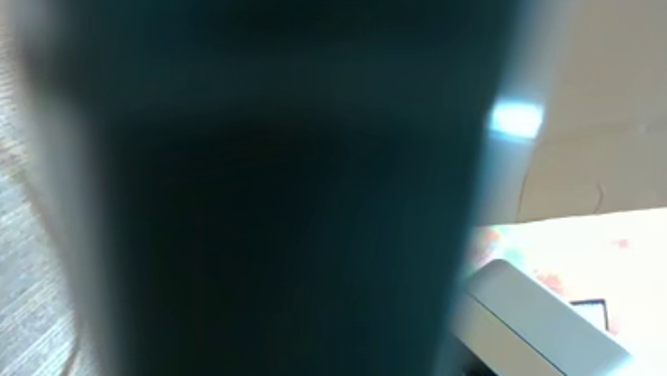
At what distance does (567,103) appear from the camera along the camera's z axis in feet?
2.813

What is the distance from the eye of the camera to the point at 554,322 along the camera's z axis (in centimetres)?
12.5

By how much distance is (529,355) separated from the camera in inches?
4.79

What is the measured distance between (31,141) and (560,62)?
72.9cm

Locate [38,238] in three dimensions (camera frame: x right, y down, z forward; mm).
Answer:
(-152, 26, 286)

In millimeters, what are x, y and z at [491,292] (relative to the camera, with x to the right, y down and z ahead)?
(34, 23, 133)

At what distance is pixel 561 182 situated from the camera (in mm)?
920

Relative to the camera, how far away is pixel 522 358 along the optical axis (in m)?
0.122

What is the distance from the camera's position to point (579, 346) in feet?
0.394

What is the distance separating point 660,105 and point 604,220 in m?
0.190

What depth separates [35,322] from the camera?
0.279 metres

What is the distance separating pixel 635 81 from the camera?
823 millimetres

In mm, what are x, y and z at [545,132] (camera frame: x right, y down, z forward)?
(307, -82, 885)

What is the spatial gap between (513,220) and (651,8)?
0.360 m

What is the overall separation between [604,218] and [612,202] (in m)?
0.027

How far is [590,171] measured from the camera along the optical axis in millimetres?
901
